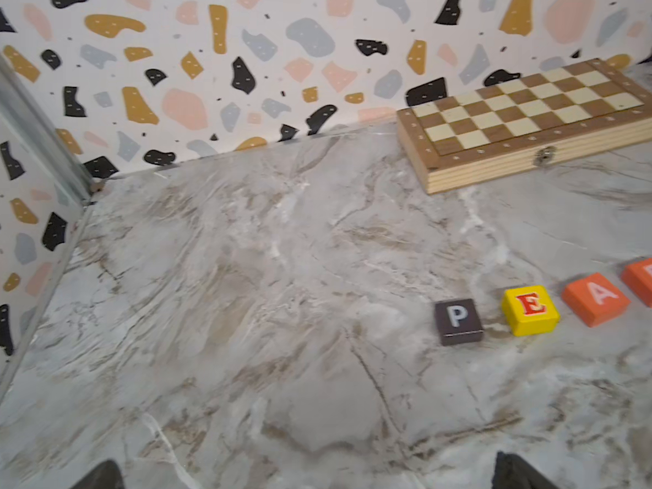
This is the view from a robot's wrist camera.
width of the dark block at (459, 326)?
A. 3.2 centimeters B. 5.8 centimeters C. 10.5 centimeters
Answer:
A
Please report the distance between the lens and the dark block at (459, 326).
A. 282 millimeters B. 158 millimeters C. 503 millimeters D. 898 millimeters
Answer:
A
